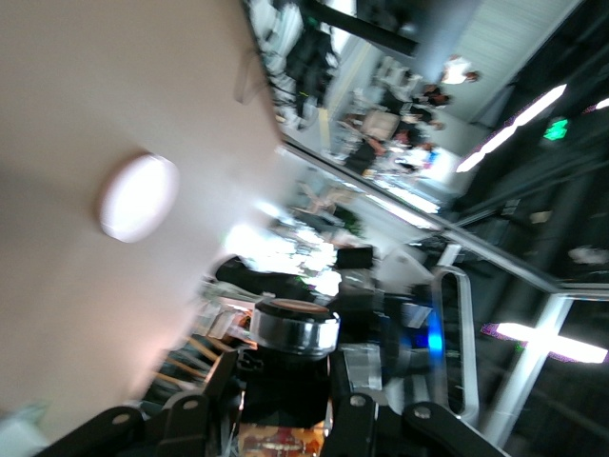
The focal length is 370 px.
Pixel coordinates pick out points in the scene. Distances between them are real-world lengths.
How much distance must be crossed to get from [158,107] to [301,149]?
76.3 centimetres

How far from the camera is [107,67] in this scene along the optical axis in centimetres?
50.9

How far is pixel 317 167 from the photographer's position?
4.537 feet

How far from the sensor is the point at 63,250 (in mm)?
599

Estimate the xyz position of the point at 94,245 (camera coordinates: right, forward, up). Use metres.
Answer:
(-0.387, 0.666, -0.023)

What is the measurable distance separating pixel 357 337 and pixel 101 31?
499 millimetres

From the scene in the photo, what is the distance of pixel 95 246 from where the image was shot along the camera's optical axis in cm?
67.0

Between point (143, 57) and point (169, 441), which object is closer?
point (169, 441)

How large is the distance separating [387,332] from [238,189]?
995 mm

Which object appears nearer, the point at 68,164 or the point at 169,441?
the point at 169,441

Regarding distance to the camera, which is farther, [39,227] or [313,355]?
[39,227]

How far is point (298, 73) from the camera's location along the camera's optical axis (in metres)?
1.12

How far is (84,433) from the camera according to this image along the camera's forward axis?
101 mm

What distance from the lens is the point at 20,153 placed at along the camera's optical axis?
1.482 ft

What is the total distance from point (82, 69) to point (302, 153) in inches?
36.96

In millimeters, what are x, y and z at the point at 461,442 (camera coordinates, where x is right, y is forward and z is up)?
(40, 94, -54)

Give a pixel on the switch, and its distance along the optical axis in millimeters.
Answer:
(278, 441), 131 millimeters

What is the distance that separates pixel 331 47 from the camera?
3.895 ft
